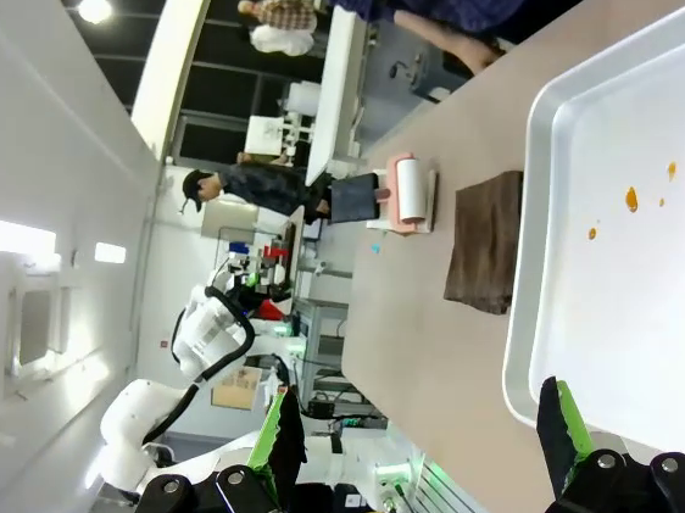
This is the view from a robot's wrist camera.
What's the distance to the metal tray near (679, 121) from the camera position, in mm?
Roughly 275 millimeters.
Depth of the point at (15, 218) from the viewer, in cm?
It's about 214.9 centimeters away.
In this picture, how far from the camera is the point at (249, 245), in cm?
611.6 centimeters.
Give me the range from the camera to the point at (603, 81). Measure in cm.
The camera is 36.5 centimeters from the point at (603, 81).
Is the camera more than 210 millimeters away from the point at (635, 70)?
yes
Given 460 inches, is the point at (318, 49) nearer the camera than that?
yes
